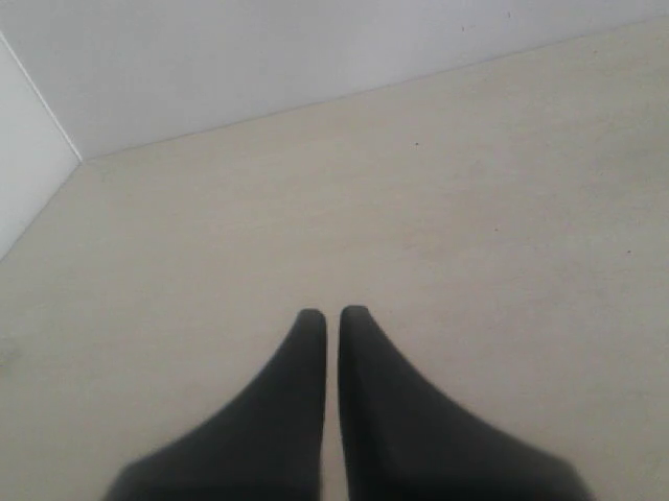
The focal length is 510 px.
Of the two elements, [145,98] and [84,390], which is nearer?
[84,390]

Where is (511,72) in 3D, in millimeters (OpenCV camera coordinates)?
(204, -176, 588)

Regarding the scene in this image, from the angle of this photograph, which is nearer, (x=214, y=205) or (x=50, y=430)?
(x=50, y=430)

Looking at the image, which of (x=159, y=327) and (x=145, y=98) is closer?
(x=159, y=327)

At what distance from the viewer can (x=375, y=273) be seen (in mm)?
376

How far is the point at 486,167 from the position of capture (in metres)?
0.450

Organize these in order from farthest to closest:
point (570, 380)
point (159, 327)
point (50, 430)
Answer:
point (159, 327) → point (50, 430) → point (570, 380)

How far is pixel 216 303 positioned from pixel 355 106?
0.326 meters

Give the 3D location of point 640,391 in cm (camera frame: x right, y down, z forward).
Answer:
(15.4, 8.3, 26.0)

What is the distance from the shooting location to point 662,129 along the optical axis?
0.432m

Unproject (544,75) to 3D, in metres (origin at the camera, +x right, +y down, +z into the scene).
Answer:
(0.229, -0.164, 0.562)

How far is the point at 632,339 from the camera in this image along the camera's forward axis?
0.284 m

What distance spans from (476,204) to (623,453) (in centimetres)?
21.4

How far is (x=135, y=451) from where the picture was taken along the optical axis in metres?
0.306

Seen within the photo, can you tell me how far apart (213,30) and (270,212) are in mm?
258

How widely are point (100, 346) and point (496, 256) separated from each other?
11.68 inches

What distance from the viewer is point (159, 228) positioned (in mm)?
506

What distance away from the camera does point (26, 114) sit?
625mm

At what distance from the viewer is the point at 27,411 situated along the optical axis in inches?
13.89

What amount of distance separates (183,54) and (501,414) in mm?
534

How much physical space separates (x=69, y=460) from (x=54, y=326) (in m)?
0.142

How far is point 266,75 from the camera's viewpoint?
0.633 m

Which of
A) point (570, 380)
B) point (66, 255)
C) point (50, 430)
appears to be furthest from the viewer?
point (66, 255)
